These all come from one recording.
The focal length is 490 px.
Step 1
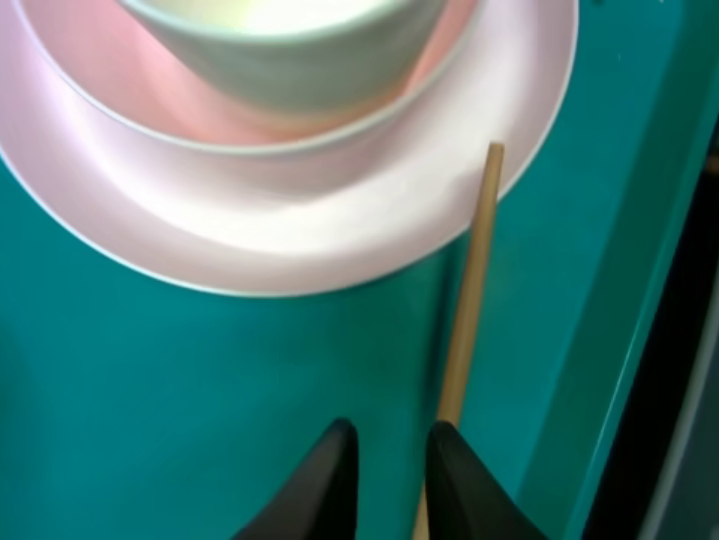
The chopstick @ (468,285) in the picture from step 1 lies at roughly 134 millimetres from the camera.
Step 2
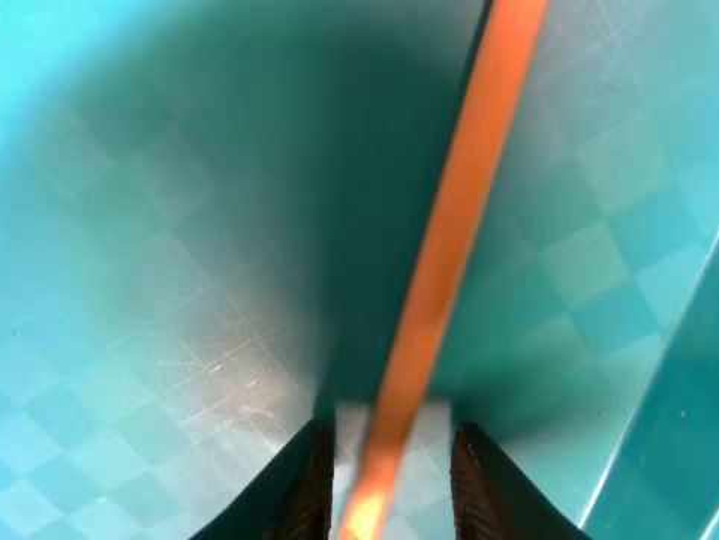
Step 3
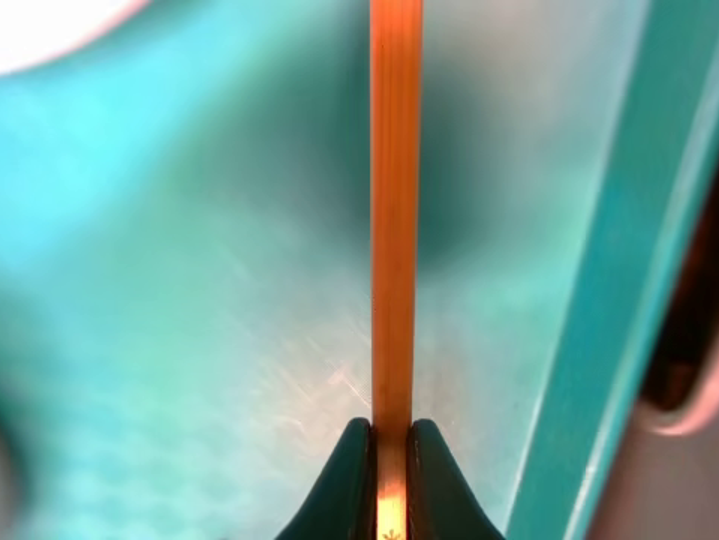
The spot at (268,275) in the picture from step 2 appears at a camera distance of 86 millimetres.
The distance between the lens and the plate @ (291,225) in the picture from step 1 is 159 millimetres.
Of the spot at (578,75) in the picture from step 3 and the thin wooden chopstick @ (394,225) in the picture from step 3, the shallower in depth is the thin wooden chopstick @ (394,225) in the picture from step 3.
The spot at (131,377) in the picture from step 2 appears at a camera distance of 96 millimetres.
